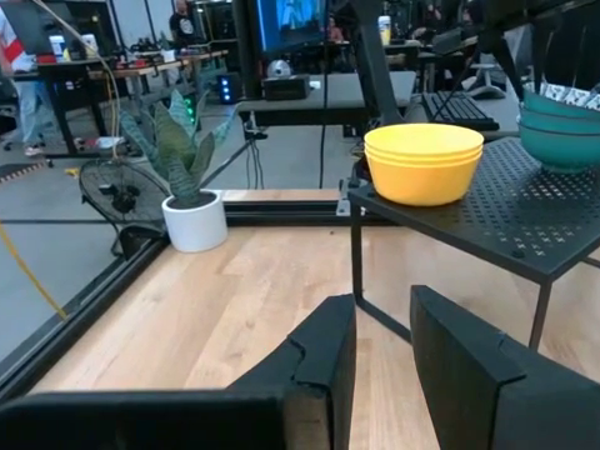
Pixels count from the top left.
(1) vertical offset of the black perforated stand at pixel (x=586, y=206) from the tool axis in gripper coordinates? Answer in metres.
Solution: down: 0.055
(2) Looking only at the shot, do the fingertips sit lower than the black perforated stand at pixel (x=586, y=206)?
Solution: yes
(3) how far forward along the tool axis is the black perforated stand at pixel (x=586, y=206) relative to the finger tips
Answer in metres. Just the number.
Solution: 0.271
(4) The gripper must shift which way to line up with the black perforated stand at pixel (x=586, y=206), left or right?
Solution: right
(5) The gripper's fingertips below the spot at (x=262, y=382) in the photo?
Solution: no
